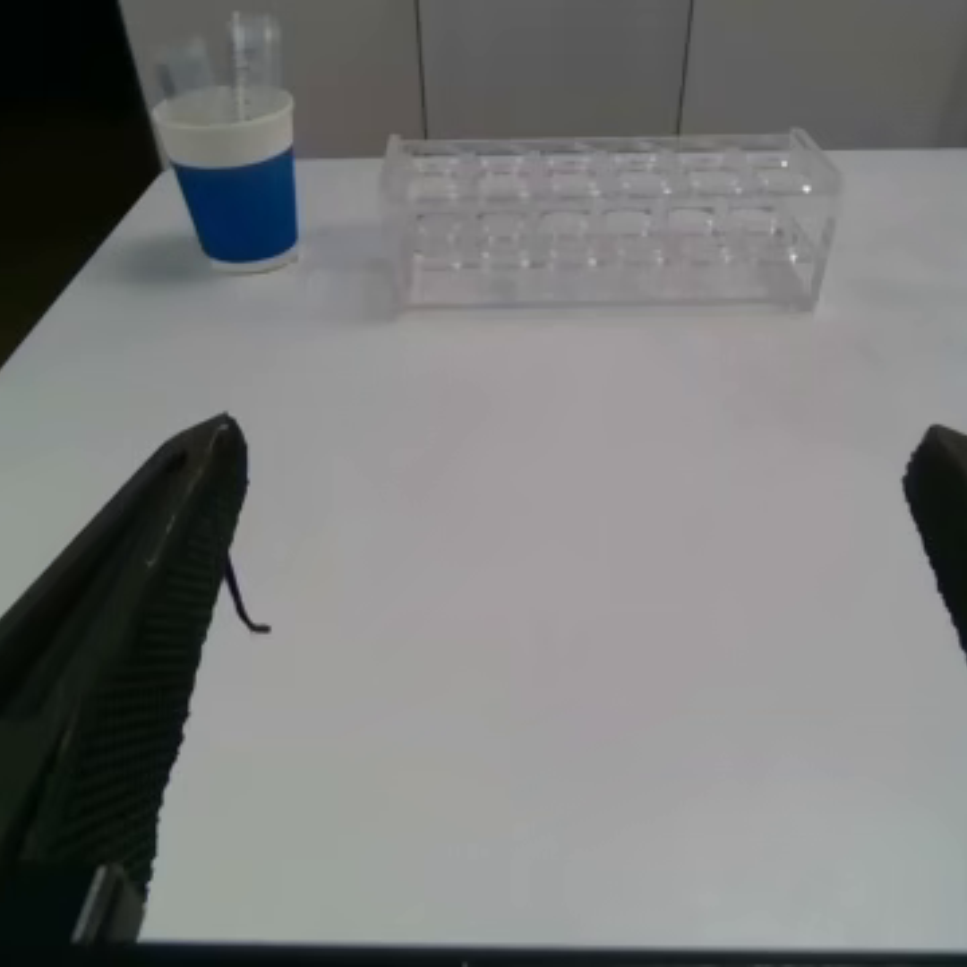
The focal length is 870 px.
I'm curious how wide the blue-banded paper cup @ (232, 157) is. 6.5 cm
